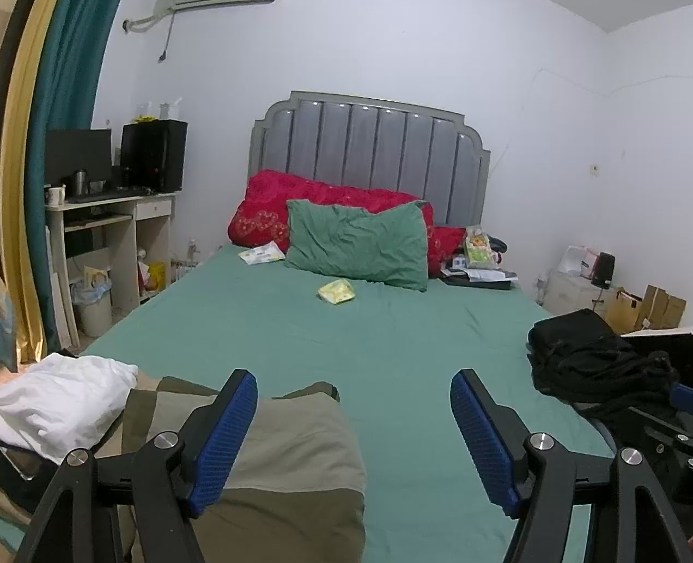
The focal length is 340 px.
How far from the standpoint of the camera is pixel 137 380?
476 mm

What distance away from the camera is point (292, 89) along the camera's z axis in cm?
181.0

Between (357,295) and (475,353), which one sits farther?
(357,295)

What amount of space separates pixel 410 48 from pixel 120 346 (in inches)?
84.75

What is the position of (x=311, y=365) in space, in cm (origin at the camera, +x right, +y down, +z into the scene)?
(-7.8, 18.8, 73.3)

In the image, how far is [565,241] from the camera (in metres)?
2.09

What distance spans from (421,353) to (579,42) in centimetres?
268.7

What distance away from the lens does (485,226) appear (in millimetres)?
2083

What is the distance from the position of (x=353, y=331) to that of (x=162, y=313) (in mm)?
557

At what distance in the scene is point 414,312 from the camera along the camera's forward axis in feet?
3.68

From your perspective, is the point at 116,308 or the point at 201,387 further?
the point at 116,308

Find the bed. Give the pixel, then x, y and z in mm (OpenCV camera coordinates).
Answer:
(402, 342), at (151, 165, 894)

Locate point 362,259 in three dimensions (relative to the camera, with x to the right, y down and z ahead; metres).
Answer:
(0.063, -0.089, 1.371)

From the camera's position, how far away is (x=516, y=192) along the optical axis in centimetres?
200.2

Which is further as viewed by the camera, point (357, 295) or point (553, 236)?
point (553, 236)

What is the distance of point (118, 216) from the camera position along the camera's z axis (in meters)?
1.50

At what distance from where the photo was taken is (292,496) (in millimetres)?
328

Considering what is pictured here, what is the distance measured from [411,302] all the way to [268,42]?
1.83 meters
